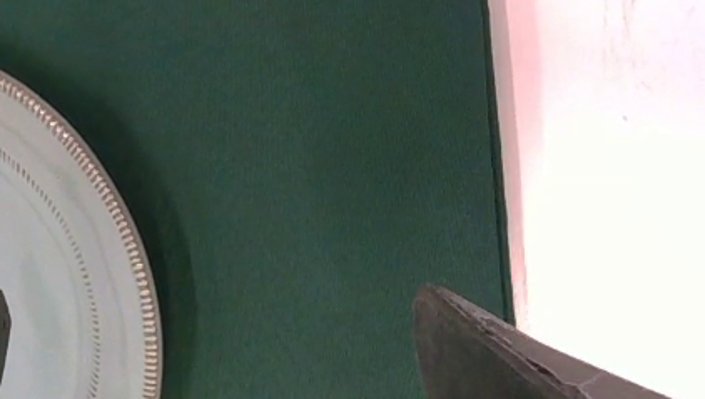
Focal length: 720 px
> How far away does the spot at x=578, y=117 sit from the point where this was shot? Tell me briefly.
It's roughly 24.2 cm from the lens.
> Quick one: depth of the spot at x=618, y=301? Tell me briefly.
Estimated at 24.6 cm.
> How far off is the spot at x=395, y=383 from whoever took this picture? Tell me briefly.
The camera is 25.2 cm from the spot at x=395, y=383.
